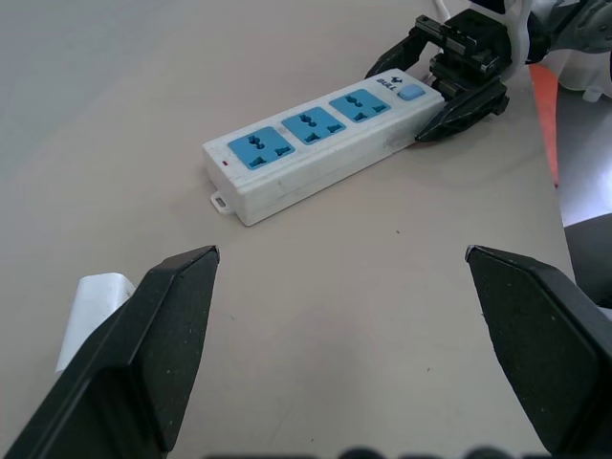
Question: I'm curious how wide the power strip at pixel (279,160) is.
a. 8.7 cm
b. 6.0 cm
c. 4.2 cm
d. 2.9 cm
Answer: b

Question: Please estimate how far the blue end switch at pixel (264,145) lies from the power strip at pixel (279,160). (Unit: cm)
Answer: 1.7 cm

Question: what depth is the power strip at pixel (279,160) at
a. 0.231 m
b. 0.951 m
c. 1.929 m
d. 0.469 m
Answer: a

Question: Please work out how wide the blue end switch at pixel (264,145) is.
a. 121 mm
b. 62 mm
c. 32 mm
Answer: c

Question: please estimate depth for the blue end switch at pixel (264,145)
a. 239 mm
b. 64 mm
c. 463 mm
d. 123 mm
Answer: a

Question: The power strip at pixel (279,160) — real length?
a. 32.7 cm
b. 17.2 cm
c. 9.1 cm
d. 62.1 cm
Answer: b

